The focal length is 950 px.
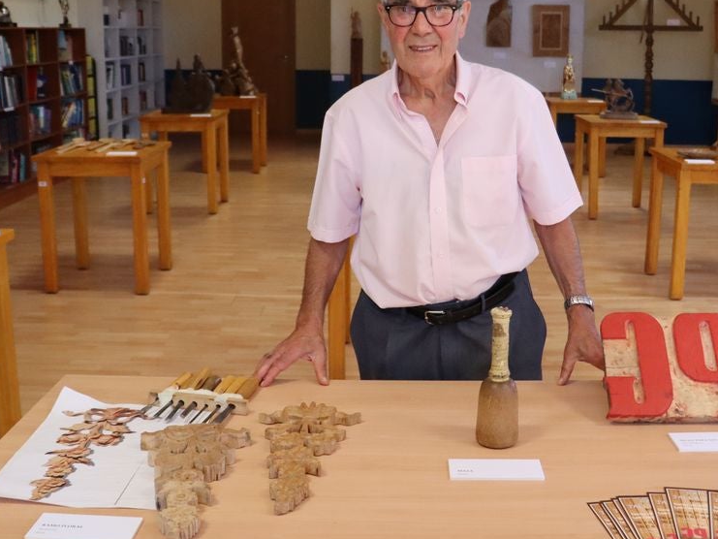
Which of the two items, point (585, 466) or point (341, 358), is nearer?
point (585, 466)

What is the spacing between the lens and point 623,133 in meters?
7.57

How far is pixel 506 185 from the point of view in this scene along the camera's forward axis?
82.8 inches

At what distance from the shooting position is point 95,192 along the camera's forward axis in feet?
29.9

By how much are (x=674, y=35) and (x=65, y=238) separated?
29.1ft

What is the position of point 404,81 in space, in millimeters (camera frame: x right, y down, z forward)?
(103, -426, 2141)

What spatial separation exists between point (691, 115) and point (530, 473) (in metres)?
12.1

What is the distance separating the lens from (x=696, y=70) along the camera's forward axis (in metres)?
12.6

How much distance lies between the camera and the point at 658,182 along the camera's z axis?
19.3ft

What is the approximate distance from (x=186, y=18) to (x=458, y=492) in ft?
43.3

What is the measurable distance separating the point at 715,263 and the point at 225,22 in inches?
367

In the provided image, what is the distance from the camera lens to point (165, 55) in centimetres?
1396

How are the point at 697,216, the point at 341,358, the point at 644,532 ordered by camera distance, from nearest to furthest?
the point at 644,532
the point at 341,358
the point at 697,216

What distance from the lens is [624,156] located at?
1183cm

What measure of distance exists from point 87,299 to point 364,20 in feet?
26.4

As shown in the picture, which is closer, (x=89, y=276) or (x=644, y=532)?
(x=644, y=532)

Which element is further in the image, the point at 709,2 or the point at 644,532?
the point at 709,2

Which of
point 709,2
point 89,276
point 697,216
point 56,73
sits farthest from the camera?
point 709,2

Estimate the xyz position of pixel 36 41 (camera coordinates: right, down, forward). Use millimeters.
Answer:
(-3152, -2234, 9356)

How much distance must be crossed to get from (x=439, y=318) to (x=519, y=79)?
22.7 inches

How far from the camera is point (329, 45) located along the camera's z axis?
13756 millimetres

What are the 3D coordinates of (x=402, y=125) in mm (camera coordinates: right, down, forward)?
(97, -320, 2100)

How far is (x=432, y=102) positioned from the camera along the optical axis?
2.13 metres
